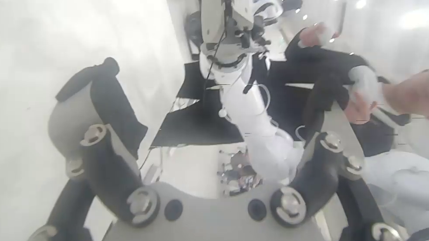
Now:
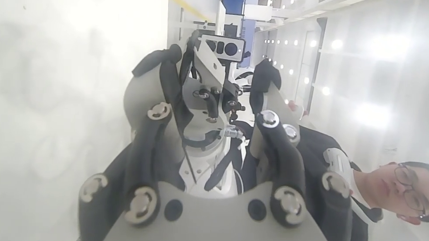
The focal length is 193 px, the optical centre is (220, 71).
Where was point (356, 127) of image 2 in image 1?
[397, 36]
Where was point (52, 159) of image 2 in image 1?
hidden
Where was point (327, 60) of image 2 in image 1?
out of view
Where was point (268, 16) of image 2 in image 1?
out of view
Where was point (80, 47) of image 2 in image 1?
[74, 24]
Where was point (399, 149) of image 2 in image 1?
out of view
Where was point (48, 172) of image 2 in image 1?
hidden
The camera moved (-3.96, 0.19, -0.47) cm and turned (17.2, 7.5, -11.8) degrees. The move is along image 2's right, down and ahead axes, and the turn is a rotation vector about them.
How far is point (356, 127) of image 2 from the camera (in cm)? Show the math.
Match in image 1: (397, 36)
Lens distortion: small
Corrected for the turn = (397, 36) rotated by (-17.2, -7.5, 11.8) degrees = (355, 126)
Disparity in x = 355 - 356 = -1 px, too small to triangulate
Depth ≈ 538.0 cm
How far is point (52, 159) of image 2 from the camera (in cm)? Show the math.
Match in image 1: hidden, so can't triangulate
Depth ≈ 24.1 cm
